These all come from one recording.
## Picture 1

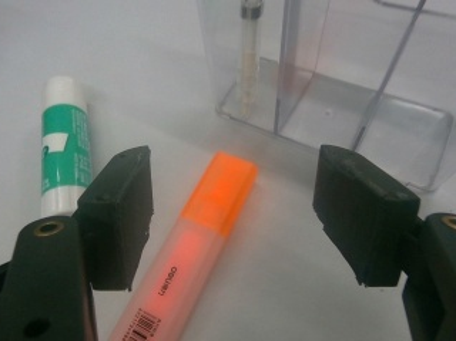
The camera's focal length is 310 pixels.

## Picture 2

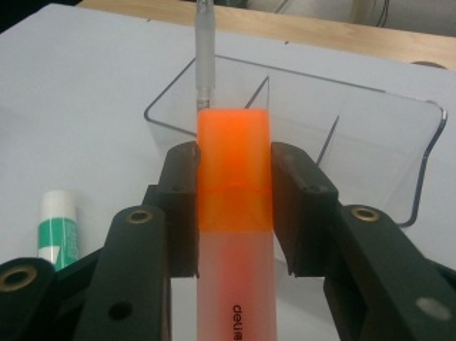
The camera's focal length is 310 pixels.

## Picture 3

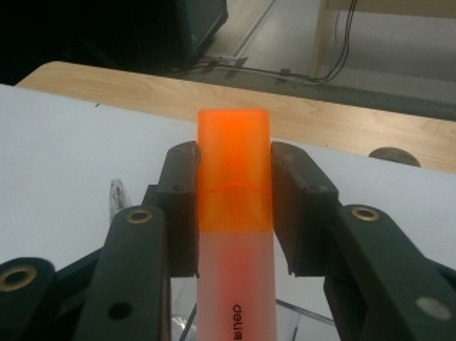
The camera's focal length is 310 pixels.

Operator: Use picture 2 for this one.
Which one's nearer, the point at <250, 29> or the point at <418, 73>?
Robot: point at <418, 73>
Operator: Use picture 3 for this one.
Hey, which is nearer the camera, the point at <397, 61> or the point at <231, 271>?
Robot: point at <231, 271>
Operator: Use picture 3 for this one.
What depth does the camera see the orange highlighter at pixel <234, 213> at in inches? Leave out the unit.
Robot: 3.7
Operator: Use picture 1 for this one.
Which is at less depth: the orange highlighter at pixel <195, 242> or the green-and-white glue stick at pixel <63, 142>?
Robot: orange highlighter
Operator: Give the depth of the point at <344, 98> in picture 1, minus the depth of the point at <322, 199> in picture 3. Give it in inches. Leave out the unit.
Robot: 3.9
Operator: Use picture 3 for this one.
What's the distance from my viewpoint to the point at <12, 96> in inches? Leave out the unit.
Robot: 16.6
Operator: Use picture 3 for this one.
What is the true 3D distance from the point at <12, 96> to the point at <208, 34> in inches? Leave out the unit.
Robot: 65.1
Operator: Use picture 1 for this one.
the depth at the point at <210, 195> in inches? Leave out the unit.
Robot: 5.7
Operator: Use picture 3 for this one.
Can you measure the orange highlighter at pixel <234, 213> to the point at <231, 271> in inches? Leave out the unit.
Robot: 0.7
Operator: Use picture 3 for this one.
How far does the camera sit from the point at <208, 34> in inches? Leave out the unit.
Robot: 74.5
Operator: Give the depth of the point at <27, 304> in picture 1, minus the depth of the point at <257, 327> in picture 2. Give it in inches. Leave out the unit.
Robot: -1.6
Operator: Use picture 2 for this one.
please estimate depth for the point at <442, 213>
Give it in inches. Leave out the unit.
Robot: 8.7
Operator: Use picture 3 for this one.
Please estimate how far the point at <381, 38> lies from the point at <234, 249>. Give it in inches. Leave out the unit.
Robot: 82.4
